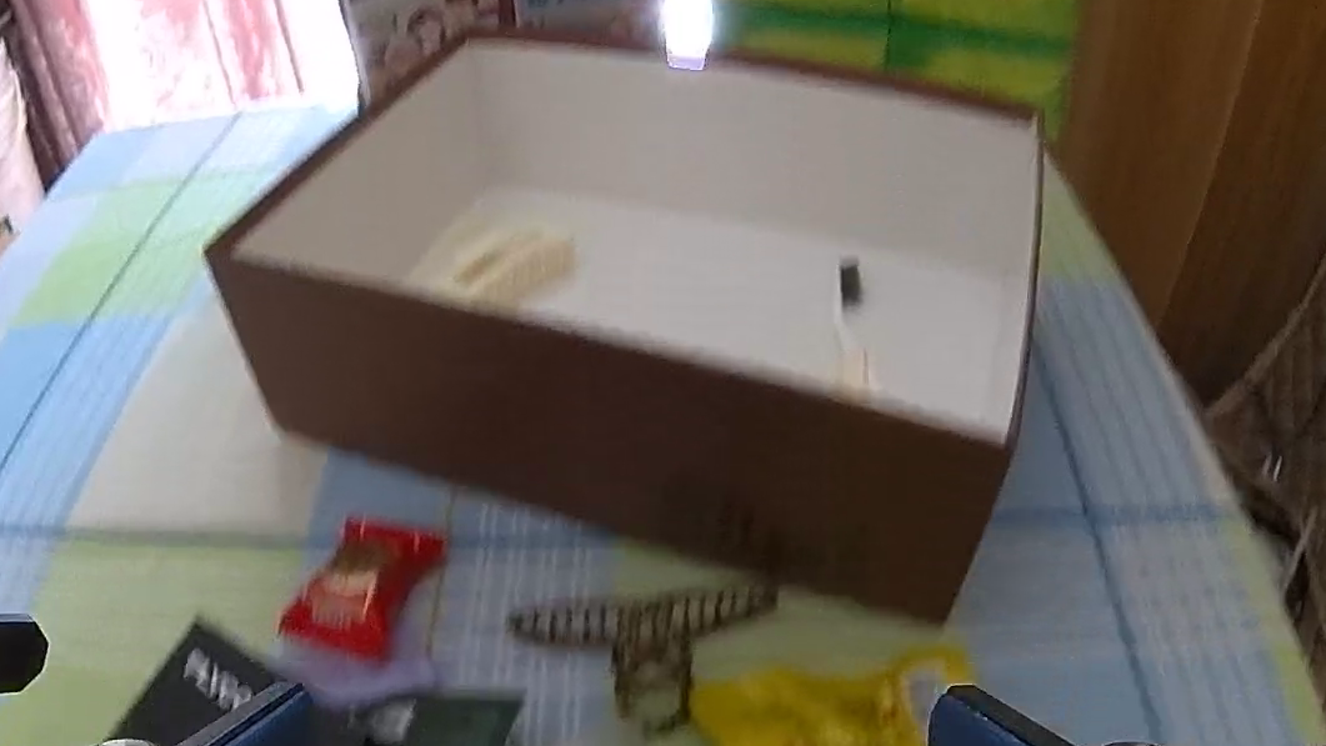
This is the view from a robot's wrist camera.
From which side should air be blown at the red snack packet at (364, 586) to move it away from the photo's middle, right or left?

Right.

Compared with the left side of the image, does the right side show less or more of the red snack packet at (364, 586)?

Less.

